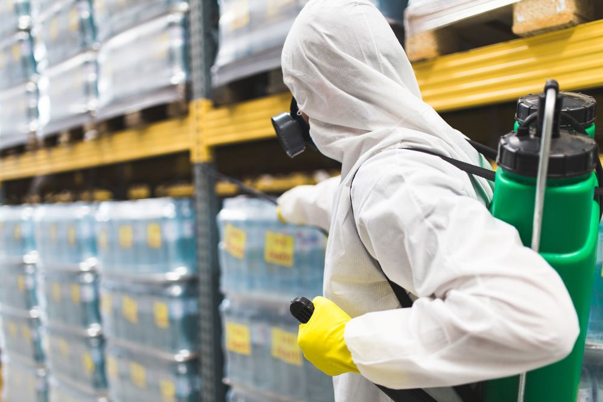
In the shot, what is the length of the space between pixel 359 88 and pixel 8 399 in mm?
4312

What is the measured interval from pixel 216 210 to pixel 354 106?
62.4 inches

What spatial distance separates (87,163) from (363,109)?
2.61m

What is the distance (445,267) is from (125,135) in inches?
96.4

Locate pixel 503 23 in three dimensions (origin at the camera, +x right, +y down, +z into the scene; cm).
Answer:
(74, -65, 182)

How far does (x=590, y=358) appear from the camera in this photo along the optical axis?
1336mm

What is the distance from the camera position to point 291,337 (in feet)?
6.89

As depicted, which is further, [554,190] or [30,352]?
[30,352]

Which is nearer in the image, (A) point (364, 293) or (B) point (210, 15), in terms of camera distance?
(A) point (364, 293)

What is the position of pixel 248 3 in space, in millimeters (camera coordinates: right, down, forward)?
(-220, -814, 2051)

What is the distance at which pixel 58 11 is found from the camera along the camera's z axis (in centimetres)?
309

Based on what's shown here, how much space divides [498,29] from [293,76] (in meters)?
0.96

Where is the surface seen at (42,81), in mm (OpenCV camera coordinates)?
(-1753, -812, 3363)

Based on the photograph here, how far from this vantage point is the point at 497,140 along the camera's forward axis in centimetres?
238

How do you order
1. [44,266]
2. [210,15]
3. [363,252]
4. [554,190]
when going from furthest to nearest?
[44,266] → [210,15] → [363,252] → [554,190]

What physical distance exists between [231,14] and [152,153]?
968 mm

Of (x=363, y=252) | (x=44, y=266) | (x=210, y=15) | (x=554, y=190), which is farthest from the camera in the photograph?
(x=44, y=266)

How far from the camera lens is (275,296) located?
7.04 feet

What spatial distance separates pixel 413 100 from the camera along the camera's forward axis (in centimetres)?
115

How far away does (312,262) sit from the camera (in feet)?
6.79

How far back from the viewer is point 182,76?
7.95 feet

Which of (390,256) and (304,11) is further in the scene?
(304,11)

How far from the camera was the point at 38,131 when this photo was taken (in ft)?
11.5
